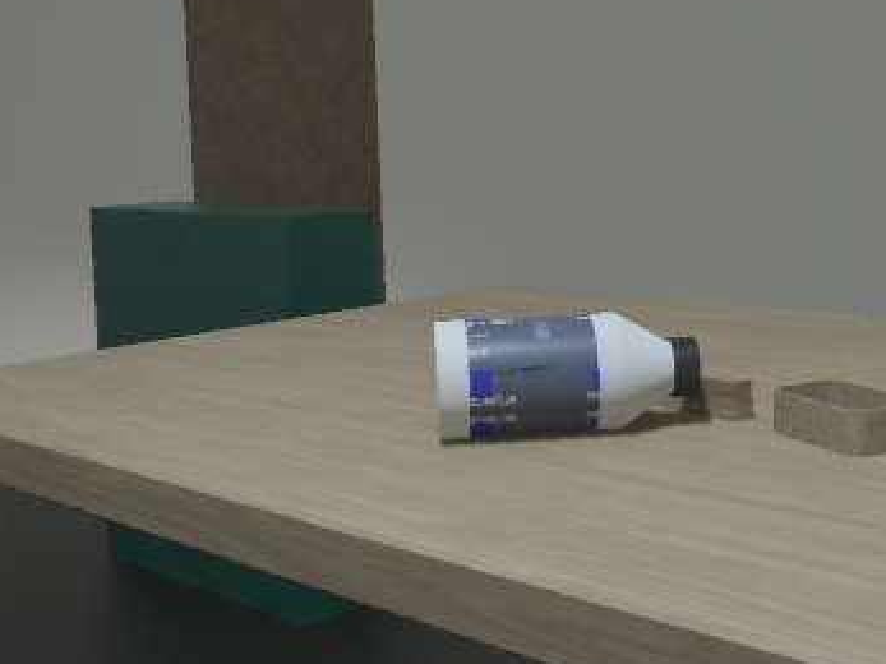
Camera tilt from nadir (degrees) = 81
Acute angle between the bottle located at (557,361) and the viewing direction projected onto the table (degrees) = 88
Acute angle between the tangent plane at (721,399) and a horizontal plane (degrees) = 90
